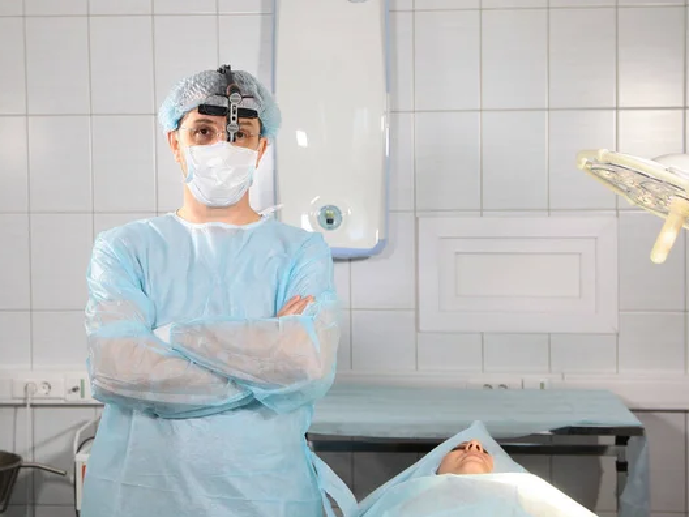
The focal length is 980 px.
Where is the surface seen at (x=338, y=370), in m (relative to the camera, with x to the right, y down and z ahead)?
(-0.02, 0.36, 3.15)

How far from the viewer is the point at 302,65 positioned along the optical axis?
2.96 metres

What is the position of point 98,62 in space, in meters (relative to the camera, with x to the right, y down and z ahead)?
(-0.79, -0.63, 3.14)

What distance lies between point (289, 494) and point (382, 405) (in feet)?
3.01

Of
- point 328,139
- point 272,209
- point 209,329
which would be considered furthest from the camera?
point 328,139

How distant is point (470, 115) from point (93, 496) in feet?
5.81

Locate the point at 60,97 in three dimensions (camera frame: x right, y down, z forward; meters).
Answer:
(-0.91, -0.52, 3.15)

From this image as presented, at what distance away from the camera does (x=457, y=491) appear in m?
2.08

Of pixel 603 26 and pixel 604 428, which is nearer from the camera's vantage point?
pixel 604 428

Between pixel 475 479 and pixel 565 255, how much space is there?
1191mm

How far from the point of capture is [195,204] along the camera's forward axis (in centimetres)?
202

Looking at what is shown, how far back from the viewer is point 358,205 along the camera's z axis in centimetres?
298

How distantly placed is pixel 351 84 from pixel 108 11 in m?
0.84

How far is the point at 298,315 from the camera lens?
71.2 inches

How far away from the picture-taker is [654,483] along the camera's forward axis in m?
3.11

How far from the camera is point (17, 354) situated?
3204mm

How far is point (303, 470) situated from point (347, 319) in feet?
4.12

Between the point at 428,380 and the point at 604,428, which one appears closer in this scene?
the point at 604,428

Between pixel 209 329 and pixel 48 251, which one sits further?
pixel 48 251

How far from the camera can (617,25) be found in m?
3.07

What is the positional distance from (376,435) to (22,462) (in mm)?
1152

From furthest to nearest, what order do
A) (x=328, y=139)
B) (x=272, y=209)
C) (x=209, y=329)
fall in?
(x=328, y=139)
(x=272, y=209)
(x=209, y=329)

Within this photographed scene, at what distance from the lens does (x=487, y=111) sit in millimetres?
3088
